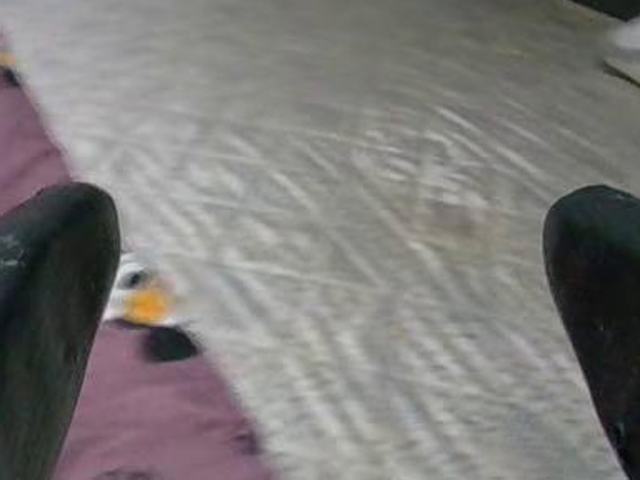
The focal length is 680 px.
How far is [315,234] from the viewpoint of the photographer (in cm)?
73.6

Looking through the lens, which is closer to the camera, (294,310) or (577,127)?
(294,310)

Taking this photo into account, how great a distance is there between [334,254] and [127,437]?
1.017 ft

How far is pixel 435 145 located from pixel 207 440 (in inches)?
22.55

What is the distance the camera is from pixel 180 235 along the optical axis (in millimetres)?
700

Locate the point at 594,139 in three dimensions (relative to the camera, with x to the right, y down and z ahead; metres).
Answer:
(0.404, -0.150, 1.009)

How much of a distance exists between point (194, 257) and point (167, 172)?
15.4cm

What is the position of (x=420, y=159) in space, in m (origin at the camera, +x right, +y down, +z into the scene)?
(0.131, -0.107, 0.890)

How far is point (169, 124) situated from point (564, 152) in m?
0.550

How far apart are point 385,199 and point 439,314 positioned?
187 mm

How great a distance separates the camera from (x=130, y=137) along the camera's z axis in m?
0.830

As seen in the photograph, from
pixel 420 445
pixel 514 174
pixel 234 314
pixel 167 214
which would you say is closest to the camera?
pixel 420 445

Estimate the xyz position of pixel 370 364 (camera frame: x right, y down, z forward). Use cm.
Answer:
(4.3, 10.8, 60.6)

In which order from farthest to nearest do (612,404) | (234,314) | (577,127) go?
(577,127) > (234,314) > (612,404)

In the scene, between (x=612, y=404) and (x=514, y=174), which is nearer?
(x=612, y=404)

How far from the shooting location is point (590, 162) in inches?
37.41

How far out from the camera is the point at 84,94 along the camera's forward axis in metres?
0.893

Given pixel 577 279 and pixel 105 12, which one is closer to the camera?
pixel 577 279

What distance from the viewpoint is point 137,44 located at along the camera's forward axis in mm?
1037

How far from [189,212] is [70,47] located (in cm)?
44.6

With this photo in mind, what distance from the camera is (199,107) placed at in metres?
0.908

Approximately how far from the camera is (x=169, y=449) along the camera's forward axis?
45.2 centimetres

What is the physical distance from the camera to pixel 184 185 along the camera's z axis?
76.8 cm
